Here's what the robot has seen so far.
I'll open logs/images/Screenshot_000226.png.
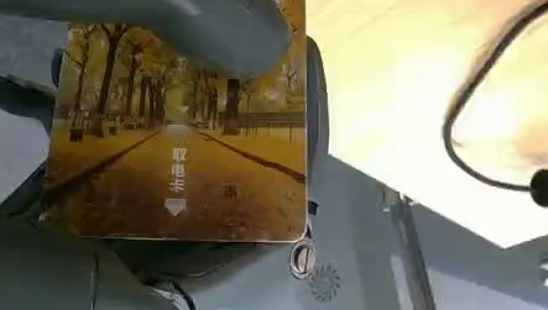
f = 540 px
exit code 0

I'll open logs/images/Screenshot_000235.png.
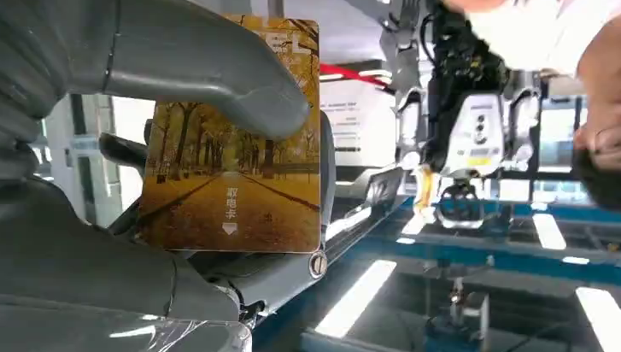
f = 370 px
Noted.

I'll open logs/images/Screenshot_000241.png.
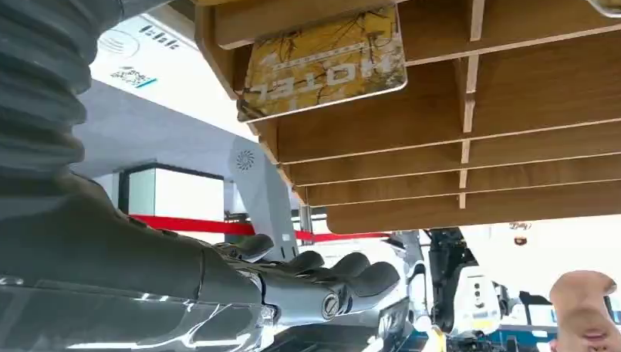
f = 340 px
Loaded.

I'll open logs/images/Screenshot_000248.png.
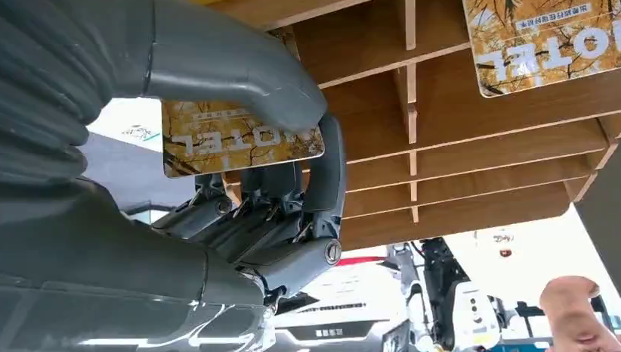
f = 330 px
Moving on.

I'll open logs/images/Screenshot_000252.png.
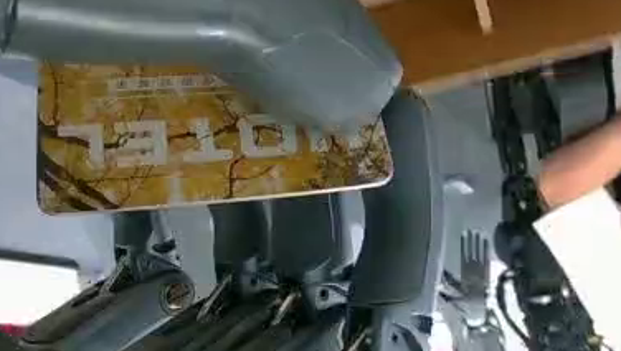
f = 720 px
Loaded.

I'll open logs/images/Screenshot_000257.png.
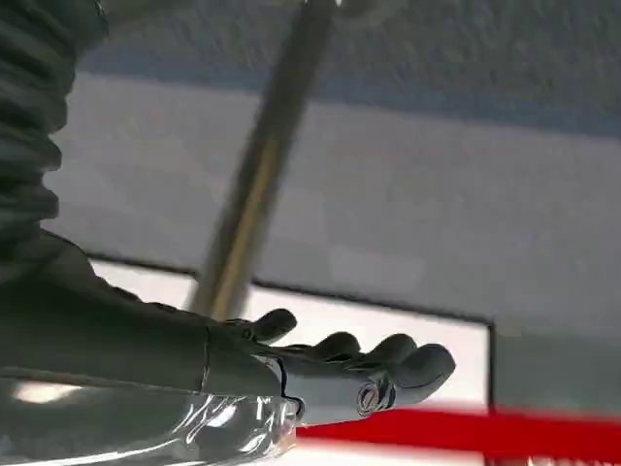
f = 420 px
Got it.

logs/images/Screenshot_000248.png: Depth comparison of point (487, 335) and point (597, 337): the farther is point (487, 335).
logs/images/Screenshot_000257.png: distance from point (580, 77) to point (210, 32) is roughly 0.972 meters
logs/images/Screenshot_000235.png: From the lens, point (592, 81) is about 0.694 meters away.
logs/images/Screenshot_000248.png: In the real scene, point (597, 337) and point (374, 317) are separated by 6.805 meters, point to point.
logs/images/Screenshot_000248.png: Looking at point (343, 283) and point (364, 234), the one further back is point (343, 283).
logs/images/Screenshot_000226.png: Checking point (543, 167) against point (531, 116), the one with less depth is point (531, 116).
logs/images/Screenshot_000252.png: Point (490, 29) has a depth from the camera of 0.224 meters.
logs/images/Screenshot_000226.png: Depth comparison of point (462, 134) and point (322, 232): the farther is point (322, 232).
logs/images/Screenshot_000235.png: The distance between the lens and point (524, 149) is 1.820 meters.
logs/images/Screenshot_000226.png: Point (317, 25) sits 0.218 meters from the camera.
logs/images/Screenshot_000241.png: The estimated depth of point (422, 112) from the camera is 0.172 meters.
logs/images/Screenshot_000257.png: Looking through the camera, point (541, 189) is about 1.415 meters away.
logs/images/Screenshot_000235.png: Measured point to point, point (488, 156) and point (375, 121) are 5.665 meters apart.
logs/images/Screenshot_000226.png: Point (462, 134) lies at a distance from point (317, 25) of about 0.137 meters.
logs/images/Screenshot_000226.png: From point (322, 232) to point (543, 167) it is 1.098 meters.
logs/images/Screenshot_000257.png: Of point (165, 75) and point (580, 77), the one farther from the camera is point (165, 75).
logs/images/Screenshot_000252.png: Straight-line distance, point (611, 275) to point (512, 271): 1.105 meters.
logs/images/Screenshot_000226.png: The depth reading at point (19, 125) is 1.597 meters.
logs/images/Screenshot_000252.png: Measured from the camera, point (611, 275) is 0.931 meters away.
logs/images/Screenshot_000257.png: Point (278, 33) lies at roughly 1.117 meters from the camera.
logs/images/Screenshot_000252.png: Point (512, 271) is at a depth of 2.013 meters.
